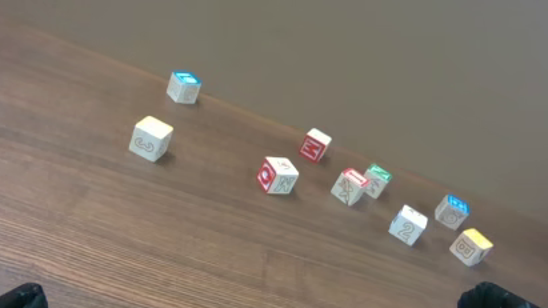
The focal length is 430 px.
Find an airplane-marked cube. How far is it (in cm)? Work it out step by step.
Location: (152, 132)
Edges: (141, 156), (159, 120)
Size in the image = sqrt((159 - 141)**2 + (156 - 120)**2) = 40 px
Physical size ~ 4.0 cm
Depth = focal length * physical size / size in the image = 430 * 4.0 / 40 = 43.0 cm
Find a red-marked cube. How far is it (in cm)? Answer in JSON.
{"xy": [316, 143], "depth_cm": 56.9}
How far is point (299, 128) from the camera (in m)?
0.648
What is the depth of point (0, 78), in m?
0.452
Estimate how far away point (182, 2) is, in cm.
56.7
